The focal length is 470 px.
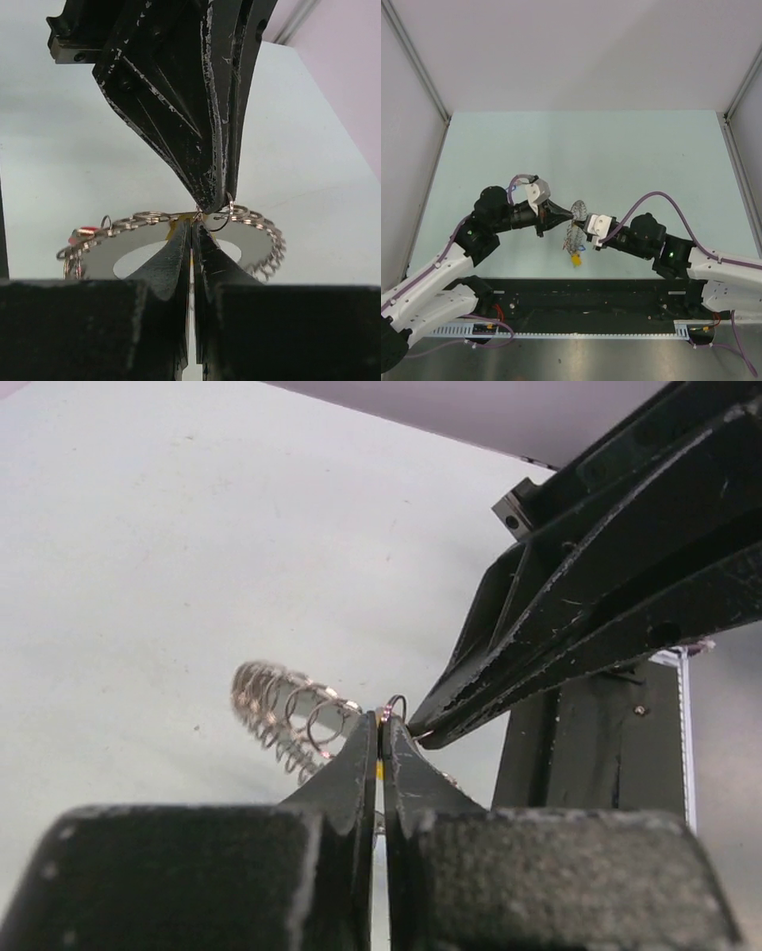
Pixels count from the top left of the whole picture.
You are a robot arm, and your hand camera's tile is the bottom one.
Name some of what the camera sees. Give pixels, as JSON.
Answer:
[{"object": "small ring", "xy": [393, 702]}]

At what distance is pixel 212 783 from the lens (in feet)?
1.182

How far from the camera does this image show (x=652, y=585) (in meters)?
0.130

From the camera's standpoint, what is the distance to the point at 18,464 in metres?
0.528

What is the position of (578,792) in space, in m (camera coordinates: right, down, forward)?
(0.161, 0.102, 0.383)

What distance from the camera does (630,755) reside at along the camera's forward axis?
1.333ft

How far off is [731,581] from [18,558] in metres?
0.571

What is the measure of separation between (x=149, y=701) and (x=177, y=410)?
45.1 cm

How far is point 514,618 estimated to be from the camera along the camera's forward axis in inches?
6.09

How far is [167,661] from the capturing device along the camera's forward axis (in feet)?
1.356

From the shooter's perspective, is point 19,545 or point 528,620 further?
point 19,545

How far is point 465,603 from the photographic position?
0.492m

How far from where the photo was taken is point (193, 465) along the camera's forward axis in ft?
1.848

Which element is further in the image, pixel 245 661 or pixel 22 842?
pixel 245 661

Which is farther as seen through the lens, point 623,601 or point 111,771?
point 111,771

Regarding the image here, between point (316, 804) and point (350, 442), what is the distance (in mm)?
643

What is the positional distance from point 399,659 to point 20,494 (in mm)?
453

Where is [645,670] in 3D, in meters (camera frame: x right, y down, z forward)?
(0.259, 0.001, 0.460)
